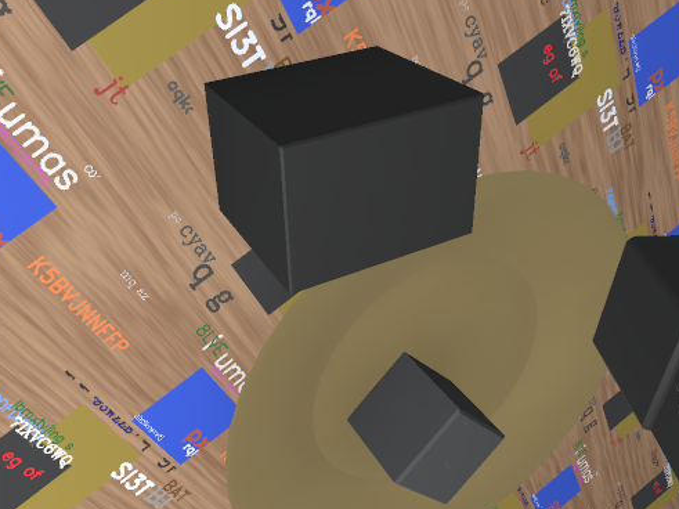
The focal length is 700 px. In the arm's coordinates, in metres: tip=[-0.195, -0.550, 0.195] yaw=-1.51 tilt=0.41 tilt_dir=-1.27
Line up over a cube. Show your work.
Cube: pixel (423, 430)
Where the gripper would land: (56, 29)
Error right in the image ≈ 0.138 m
Error up in the image ≈ -0.199 m
Image right, in the arm's axes = (cos(yaw), sin(yaw)) = (cos(-1.51), sin(-1.51)) = (0.061, -0.998)
Image up, in the arm's axes = (-sin(yaw), cos(yaw)) = (0.998, 0.061)
Move = error right × image right + error up × image up = 0.138 × (0.061, -0.998) + (-0.199) × (0.998, 0.061) = (-0.190, -0.150) m
Target = tip + move = (-0.195, -0.550) + (-0.190, -0.150) = (-0.385, -0.700) m
Length of the move = √((-0.190)² + (-0.150)²) = 0.242 m
Already lined up (within 0.02 m)? 0.242 ≥ 0.02, so no
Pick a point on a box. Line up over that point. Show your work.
Box: pixel (345, 162)
Where the gripper would land: (56, 29)
Error right in the image ≈ 0.072 m
Error up in the image ≈ -0.033 m
Image right, in the arm's axes = (cos(yaw), sin(yaw)) = (cos(-1.51), sin(-1.51)) = (0.061, -0.998)
Image up, in the arm's axes = (-sin(yaw), cos(yaw)) = (0.998, 0.061)
Move = error right × image right + error up × image up = 0.072 × (0.061, -0.998) + (-0.033) × (0.998, 0.061) = (-0.029, -0.074) m
Target = tip + move = (-0.195, -0.550) + (-0.029, -0.074) = (-0.224, -0.624) m
Length of the move = √((-0.029)² + (-0.074)²) = 0.079 m
Already lined up (within 0.02 m)? 0.079 ≥ 0.02, so no
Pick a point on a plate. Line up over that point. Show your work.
Plate: pixel (455, 321)
Where the gripper would land: (56, 29)
Error right in the image ≈ 0.186 m
Error up in the image ≈ -0.177 m
Image right, in the arm's axes = (cos(yaw), sin(yaw)) = (cos(-1.51), sin(-1.51)) = (0.061, -0.998)
Image up, in the arm's axes = (-sin(yaw), cos(yaw)) = (0.998, 0.061)
Move = error right × image right + error up × image up = 0.186 × (0.061, -0.998) + (-0.177) × (0.998, 0.061) = (-0.165, -0.196) m
Target = tip + move = (-0.195, -0.550) + (-0.165, -0.196) = (-0.360, -0.746) m
Length of the move = √((-0.165)² + (-0.196)²) = 0.256 m
Already lined up (within 0.02 m)? 0.256 ≥ 0.02, so no
